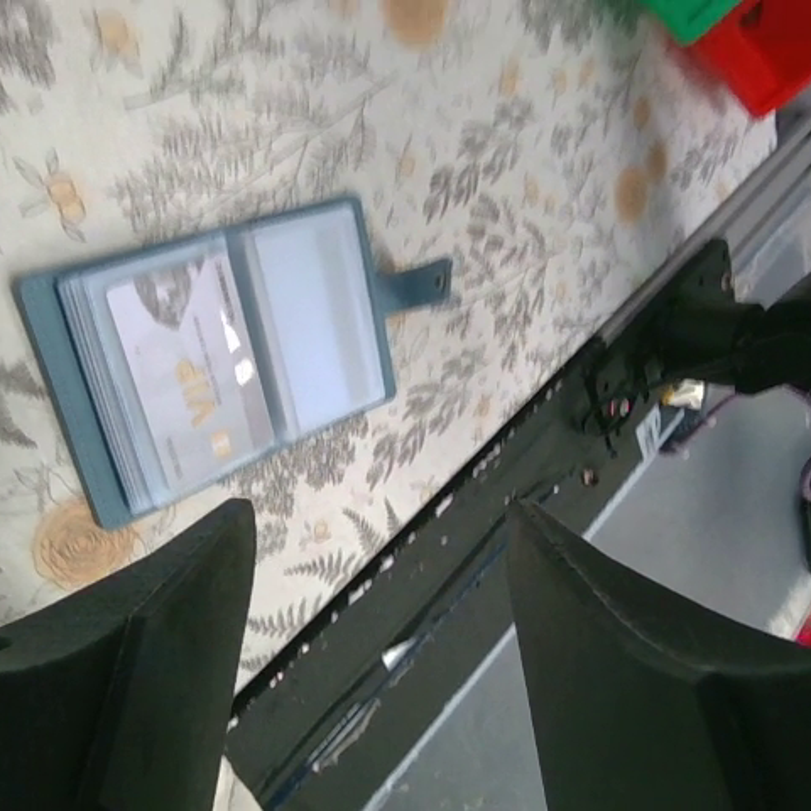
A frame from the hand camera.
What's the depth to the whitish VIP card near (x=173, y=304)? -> It's roughly 28.3 centimetres from the lens.
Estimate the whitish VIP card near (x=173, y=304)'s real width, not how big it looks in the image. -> About 5.1 centimetres.
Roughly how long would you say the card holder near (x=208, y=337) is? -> Roughly 18.0 centimetres at its longest.
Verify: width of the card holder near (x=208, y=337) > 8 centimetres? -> yes
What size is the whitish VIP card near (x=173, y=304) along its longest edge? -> Best guess, 8.6 centimetres.
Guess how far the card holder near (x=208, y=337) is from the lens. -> Depth: 29.6 centimetres.
